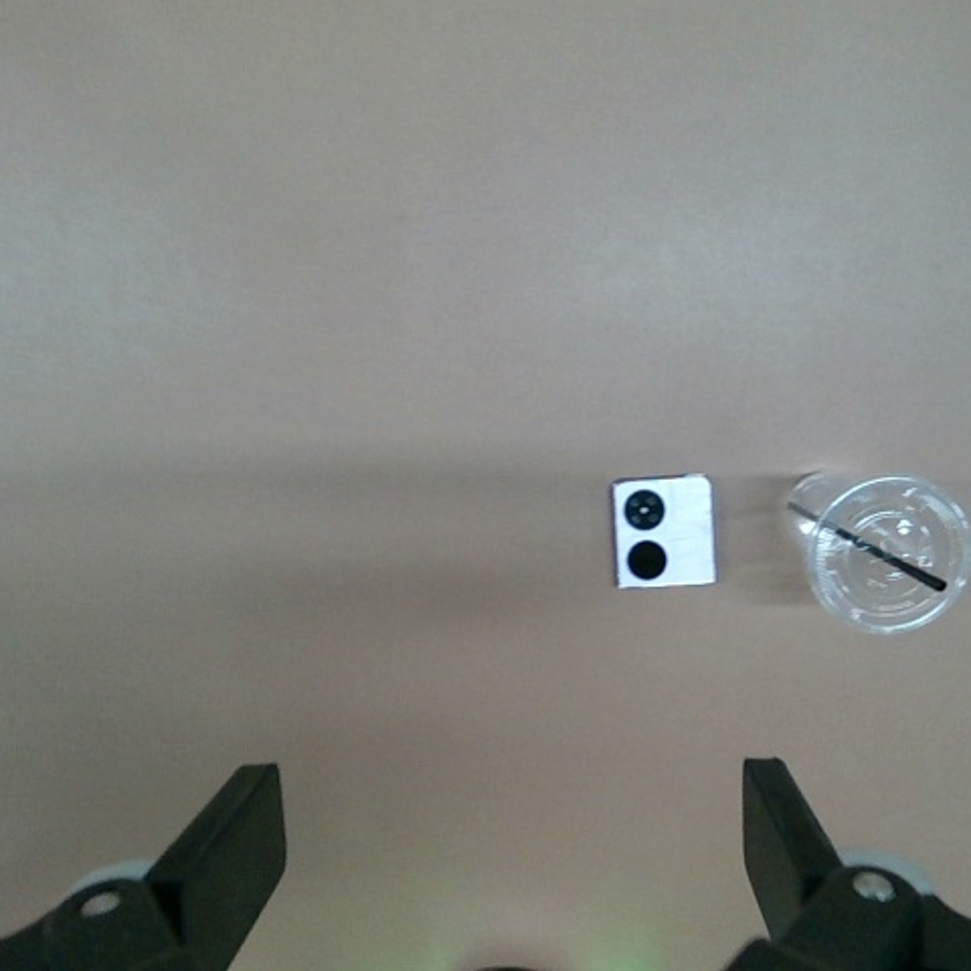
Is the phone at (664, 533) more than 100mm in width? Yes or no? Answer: No.
